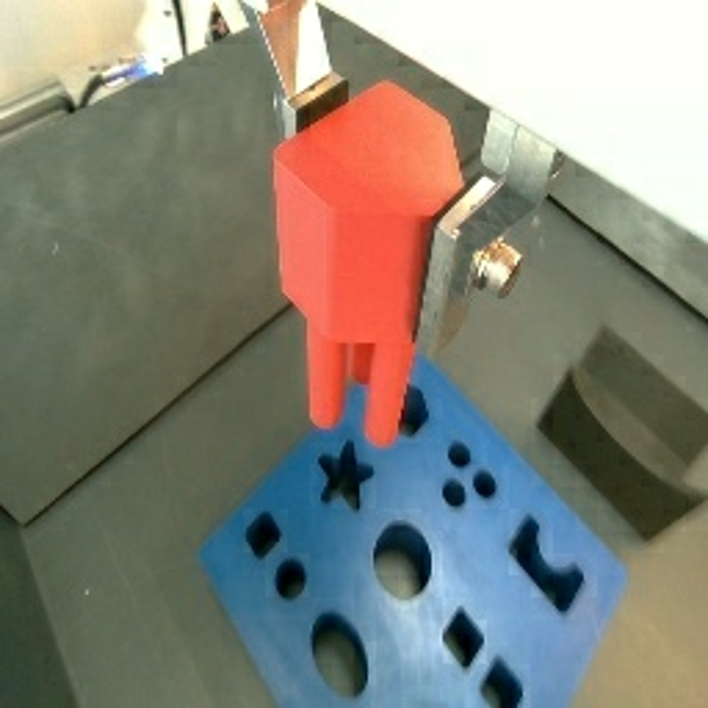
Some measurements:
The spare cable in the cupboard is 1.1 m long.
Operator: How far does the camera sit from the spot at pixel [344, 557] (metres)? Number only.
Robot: 0.317
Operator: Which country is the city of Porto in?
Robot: Portugal
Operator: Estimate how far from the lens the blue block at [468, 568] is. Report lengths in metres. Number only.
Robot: 0.314
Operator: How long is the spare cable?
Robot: 1.1 m
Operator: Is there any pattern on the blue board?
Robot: It has cut-out holes in different shapes, including a star, circles and ovals.
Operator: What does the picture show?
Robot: A gripper holds a red block with three round pegs above a blue board with variously shaped holes, with a dark block nearby on a grey surface.
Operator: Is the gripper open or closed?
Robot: Partly open, gripping an object
